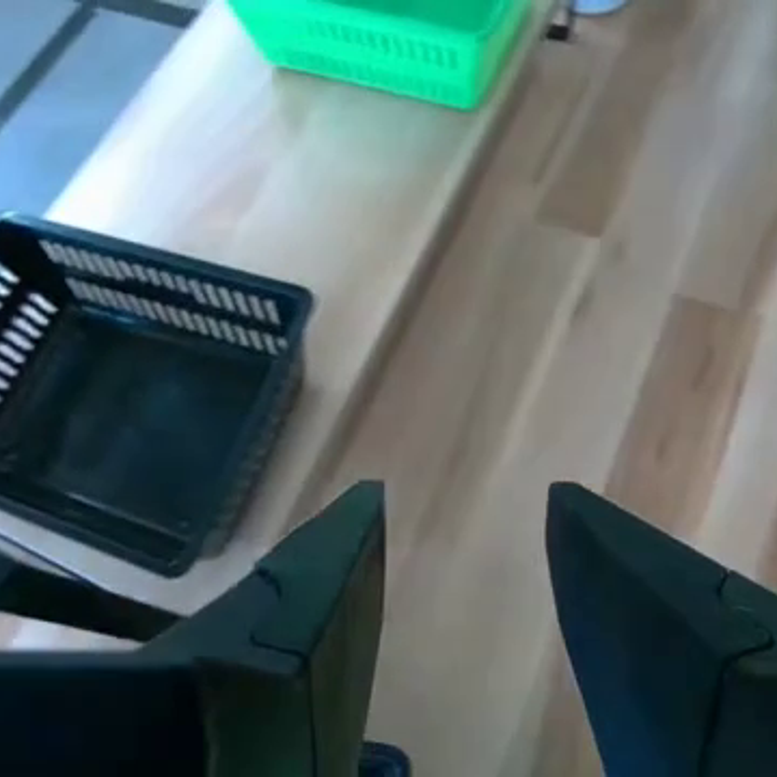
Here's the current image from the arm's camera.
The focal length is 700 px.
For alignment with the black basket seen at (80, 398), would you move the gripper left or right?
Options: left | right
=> left
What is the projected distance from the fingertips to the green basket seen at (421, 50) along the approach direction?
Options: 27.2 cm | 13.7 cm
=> 27.2 cm
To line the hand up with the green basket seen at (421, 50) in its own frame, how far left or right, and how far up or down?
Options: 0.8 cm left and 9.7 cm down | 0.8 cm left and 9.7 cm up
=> 0.8 cm left and 9.7 cm up
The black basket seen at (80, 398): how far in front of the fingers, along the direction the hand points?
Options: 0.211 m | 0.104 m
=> 0.211 m
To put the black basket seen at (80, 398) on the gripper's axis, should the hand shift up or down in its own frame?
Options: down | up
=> down
